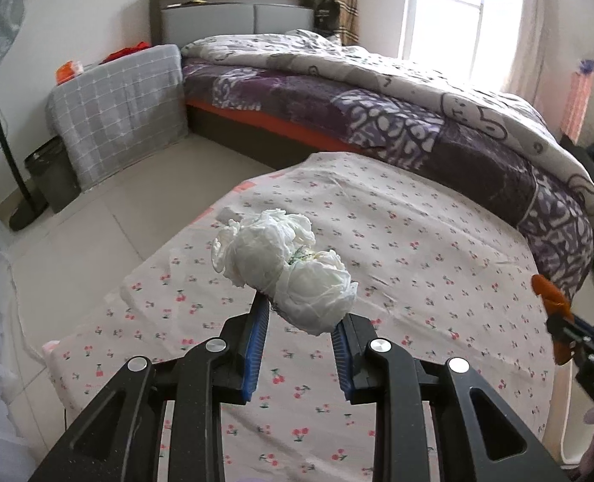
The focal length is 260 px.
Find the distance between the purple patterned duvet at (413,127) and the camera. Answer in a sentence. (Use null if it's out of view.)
The purple patterned duvet at (413,127) appears at a camera distance of 0.538 m.
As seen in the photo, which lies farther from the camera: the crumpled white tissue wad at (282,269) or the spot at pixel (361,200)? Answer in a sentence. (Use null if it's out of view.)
Out of the crumpled white tissue wad at (282,269) and the spot at pixel (361,200), the one further from the camera is the spot at pixel (361,200).
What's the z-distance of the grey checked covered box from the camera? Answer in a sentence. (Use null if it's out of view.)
The depth of the grey checked covered box is 0.824 m.
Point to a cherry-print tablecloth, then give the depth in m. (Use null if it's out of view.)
(406,261), 0.355 m
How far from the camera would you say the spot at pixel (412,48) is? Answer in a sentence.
The spot at pixel (412,48) has a depth from the camera of 1.871 m.
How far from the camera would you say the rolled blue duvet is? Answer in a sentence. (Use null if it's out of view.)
null
